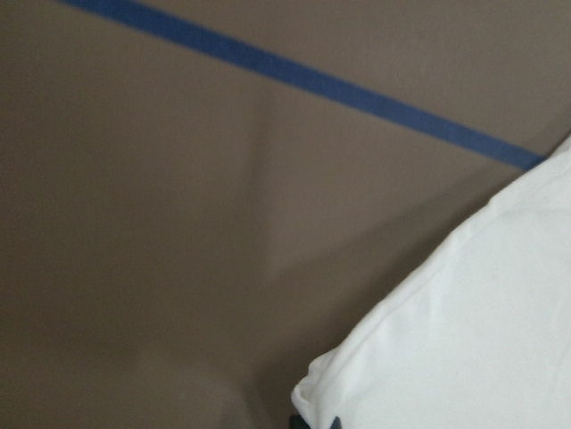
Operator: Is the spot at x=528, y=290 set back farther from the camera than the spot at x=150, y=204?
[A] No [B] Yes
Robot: B
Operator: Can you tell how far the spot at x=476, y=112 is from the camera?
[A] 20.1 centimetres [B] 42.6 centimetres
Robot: A
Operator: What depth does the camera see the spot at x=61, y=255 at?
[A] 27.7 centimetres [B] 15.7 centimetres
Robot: B
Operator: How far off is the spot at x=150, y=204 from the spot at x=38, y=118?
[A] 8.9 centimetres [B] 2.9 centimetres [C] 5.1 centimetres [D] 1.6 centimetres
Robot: C
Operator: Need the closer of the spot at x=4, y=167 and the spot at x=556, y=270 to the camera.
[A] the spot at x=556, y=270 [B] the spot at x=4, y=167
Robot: B
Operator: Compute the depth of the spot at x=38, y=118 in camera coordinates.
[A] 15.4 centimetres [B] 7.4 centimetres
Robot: A
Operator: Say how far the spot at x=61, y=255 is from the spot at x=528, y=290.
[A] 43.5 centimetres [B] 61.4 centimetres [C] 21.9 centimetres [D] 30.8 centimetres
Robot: C
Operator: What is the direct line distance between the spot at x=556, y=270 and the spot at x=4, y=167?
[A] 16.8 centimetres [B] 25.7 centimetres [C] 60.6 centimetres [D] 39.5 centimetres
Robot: B
